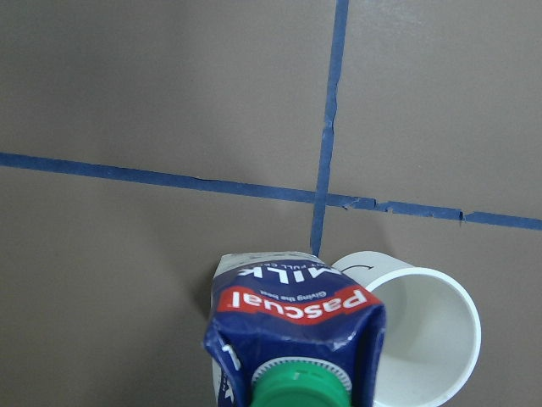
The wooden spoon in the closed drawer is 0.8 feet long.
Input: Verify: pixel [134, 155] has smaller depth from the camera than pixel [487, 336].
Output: yes
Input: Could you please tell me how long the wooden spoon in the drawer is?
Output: The wooden spoon is 0.8 feet long.
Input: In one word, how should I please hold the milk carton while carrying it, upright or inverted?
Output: Upright
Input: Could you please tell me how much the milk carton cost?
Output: Sorry, I can't tell.
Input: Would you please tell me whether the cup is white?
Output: Yes, the cup is white.
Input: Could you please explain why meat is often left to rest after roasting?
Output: Resting helps the meat keep its juices when it is sliced.
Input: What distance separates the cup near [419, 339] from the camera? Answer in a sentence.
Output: I'd say 301 mm.
